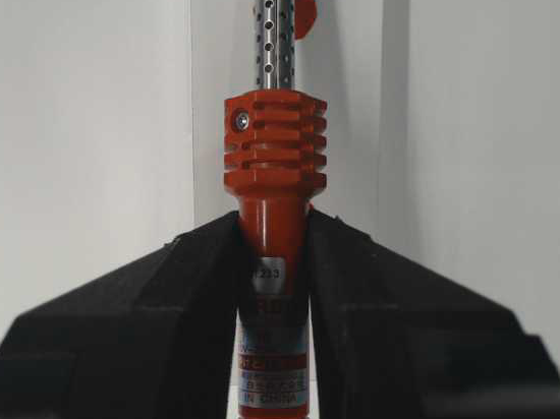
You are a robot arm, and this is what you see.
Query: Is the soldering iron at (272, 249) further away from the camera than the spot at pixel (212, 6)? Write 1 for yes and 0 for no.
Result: 0
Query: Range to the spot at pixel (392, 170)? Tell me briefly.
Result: 212mm from the camera.
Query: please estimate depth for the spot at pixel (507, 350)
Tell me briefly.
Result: I'd say 73mm.
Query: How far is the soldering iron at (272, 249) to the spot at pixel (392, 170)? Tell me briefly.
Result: Estimated: 78mm.
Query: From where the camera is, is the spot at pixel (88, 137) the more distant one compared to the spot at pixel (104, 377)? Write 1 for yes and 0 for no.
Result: 1
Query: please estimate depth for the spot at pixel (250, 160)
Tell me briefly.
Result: Looks like 146mm.
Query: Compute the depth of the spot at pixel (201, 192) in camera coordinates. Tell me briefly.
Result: 193mm, roughly.
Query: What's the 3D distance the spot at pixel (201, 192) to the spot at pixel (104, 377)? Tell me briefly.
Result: Around 125mm.
